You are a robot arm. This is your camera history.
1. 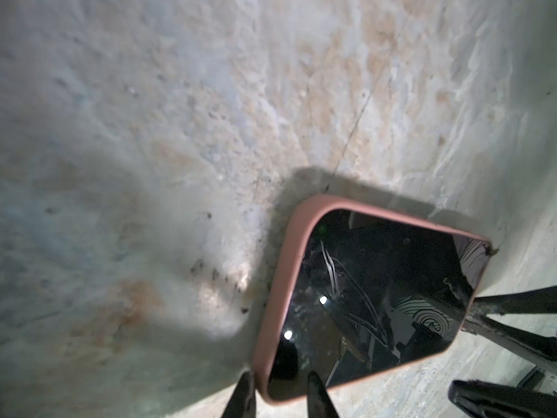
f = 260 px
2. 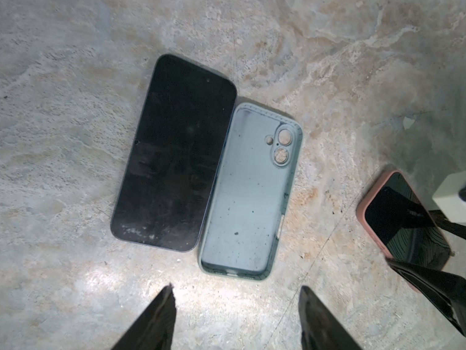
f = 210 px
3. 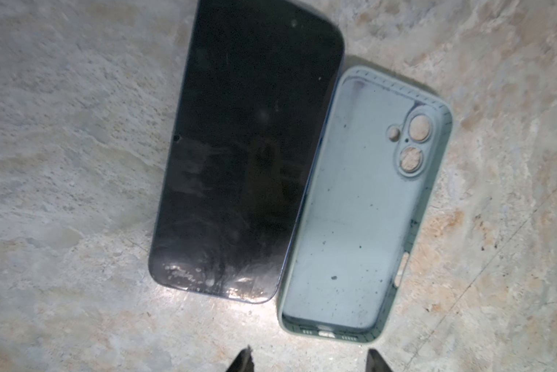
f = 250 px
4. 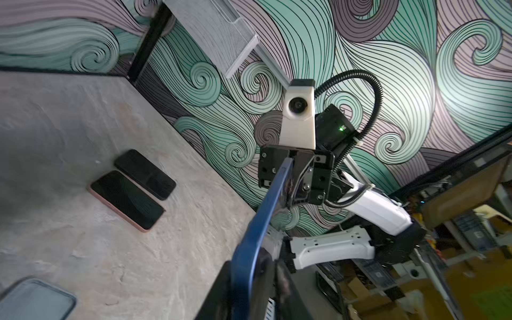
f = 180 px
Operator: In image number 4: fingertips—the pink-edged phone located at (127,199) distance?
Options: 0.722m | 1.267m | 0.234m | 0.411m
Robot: 0.411m
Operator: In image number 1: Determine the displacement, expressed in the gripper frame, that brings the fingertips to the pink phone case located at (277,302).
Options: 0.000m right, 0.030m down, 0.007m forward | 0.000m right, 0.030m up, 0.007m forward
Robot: 0.000m right, 0.030m up, 0.007m forward
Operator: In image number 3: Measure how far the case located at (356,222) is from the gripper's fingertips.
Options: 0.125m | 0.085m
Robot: 0.085m
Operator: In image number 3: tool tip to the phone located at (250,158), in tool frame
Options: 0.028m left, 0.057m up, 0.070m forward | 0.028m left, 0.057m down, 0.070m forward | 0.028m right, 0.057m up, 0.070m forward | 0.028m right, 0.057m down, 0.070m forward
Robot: 0.028m left, 0.057m up, 0.070m forward
